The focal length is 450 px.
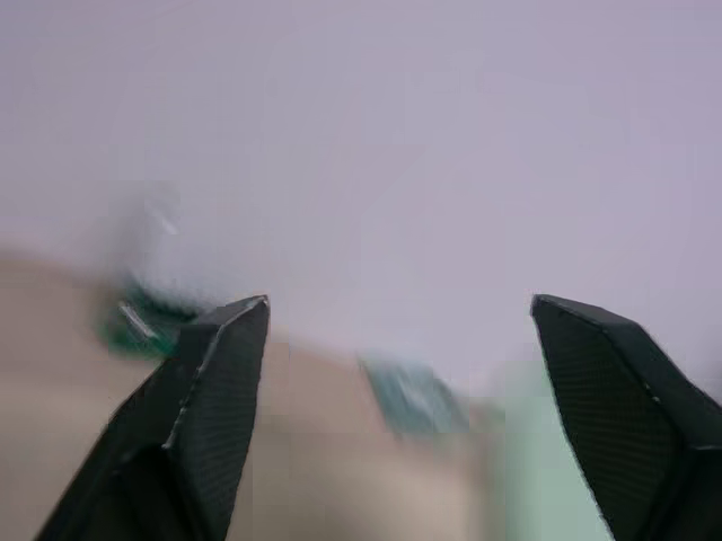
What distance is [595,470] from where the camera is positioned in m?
0.07

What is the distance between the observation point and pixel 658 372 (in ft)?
0.21

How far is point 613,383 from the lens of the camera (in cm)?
7.0

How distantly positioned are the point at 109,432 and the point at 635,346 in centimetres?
7.8

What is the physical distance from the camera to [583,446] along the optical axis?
7.9 centimetres

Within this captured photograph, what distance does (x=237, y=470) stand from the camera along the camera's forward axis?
0.254ft

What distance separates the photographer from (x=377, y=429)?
537 millimetres

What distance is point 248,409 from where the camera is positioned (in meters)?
0.08

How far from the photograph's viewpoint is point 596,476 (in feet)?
0.24

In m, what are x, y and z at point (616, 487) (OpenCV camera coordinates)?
(0.040, 0.034, 0.070)

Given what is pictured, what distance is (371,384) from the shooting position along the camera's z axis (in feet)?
2.02

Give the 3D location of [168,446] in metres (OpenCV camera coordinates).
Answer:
(-0.024, 0.022, 0.055)

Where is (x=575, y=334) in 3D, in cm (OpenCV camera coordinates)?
(4.0, 1.2, 8.2)

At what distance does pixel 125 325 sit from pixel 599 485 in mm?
457
